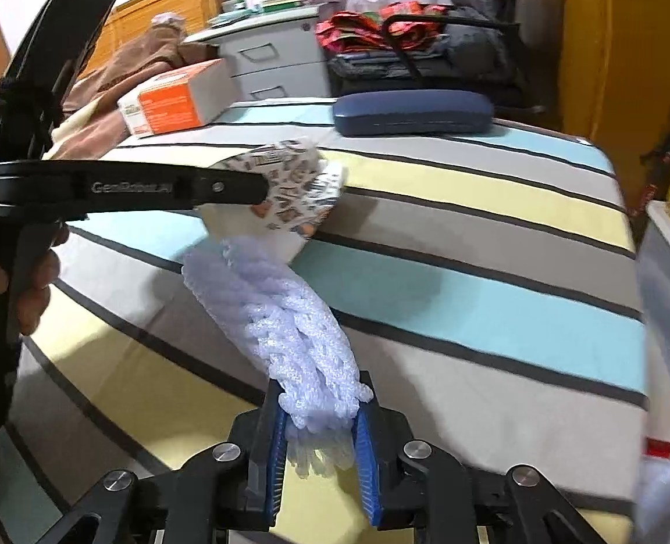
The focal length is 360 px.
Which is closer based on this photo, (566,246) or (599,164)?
(566,246)

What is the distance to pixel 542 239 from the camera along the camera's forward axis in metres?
0.189

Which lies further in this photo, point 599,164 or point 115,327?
point 599,164

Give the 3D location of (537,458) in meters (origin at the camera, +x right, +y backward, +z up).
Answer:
(0.080, -0.108, -0.070)

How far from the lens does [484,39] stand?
1.955 feet

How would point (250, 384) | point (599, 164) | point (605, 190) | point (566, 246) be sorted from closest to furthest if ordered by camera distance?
point (250, 384) < point (566, 246) < point (605, 190) < point (599, 164)

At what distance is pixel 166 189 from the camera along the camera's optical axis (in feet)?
0.371

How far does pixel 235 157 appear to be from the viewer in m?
0.194

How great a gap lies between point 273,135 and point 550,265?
10.64 inches

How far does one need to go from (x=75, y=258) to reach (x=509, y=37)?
83.4cm

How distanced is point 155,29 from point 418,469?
1221 mm

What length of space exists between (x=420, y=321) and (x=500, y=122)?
0.256 meters

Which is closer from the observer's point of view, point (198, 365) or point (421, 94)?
point (198, 365)

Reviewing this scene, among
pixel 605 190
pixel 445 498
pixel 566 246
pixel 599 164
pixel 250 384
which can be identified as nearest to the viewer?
pixel 445 498

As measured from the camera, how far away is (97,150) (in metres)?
0.604

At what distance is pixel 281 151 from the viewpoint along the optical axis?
8.16 inches

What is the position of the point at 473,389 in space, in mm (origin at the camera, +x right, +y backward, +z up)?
(58, -134, -48)

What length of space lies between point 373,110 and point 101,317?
0.265 m

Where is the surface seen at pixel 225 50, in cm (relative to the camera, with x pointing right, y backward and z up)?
(-29.4, -83.6, 63.0)

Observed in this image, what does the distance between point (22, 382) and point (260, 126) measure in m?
0.324

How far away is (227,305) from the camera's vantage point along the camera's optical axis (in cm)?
12.7

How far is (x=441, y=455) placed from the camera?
0.236 ft

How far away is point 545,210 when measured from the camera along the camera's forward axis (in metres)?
0.207
